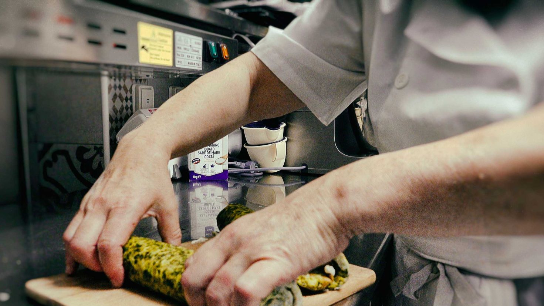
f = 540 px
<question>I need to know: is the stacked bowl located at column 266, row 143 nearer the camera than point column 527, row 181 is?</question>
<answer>No</answer>
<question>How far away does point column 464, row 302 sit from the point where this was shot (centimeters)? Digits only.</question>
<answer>55.6</answer>
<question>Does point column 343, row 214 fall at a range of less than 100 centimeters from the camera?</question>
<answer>Yes</answer>
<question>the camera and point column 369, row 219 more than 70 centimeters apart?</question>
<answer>No</answer>
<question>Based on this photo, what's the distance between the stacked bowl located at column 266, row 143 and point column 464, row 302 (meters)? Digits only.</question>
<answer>0.904</answer>
